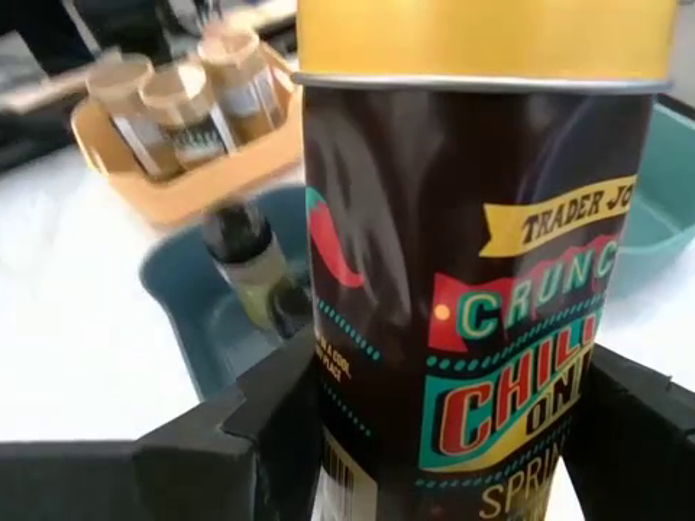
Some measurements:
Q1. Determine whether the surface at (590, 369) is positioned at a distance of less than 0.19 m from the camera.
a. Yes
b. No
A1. a.

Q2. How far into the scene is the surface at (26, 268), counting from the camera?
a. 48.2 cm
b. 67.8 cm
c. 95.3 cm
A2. a.

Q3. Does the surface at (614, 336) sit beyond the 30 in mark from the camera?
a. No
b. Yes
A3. a.

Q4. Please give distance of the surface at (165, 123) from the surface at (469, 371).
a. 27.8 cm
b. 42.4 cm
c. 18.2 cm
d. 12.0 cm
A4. b.

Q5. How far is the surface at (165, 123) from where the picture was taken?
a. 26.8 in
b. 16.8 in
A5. b.

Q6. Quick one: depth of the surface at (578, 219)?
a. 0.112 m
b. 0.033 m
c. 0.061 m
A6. c.

